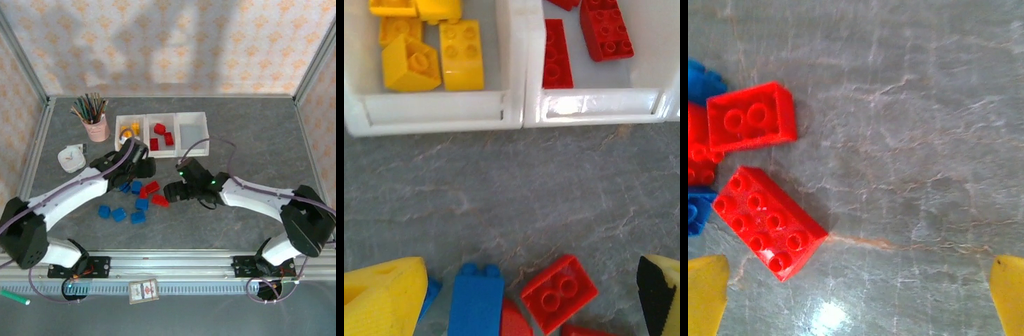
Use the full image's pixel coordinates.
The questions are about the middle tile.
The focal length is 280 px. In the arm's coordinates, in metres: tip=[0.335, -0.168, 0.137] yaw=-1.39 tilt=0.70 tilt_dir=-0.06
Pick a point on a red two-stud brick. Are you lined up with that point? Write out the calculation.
Red two-stud brick: pixel (556, 292)
Spot straight below the gripper: (497, 249)
Error right in the picture: about 0.040 m
Error up in the picture: about -0.030 m
Picture right, in the arm's axes = (cos(yaw), sin(yaw)) = (cos(-1.39), sin(-1.39)) = (0.180, -0.984)
Picture up, in the arm's axes = (-sin(yaw), cos(yaw)) = (0.984, 0.180)
Move = error right * picture right + error up * picture up = 0.040 * (0.180, -0.984) + (-0.030) * (0.984, 0.180) = (-0.022, -0.045) m
New position = tip + move = (0.335, -0.168) + (-0.022, -0.045) = (0.313, -0.213) m
Distance to move = sqrt((-0.022)^2 + (-0.045)^2) = 0.050 m
Lined up (within 0.02 m)? 0.050 >= 0.02, so no
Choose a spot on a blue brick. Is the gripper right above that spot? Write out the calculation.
Blue brick: pixel (475, 300)
Spot straight below the gripper: (497, 249)
Error right in the picture: about -0.017 m
Error up in the picture: about -0.030 m
Picture right, in the arm's axes = (cos(yaw), sin(yaw)) = (cos(-1.39), sin(-1.39)) = (0.180, -0.984)
Picture up, in the arm's axes = (-sin(yaw), cos(yaw)) = (0.984, 0.180)
Move = error right * picture right + error up * picture up = -0.017 * (0.180, -0.984) + (-0.030) * (0.984, 0.180) = (-0.033, 0.011) m
New position = tip + move = (0.335, -0.168) + (-0.033, 0.011) = (0.302, -0.157) m
Distance to move = sqrt((-0.033)^2 + 0.011^2) = 0.035 m
Lined up (within 0.02 m)? 0.035 >= 0.02, so no
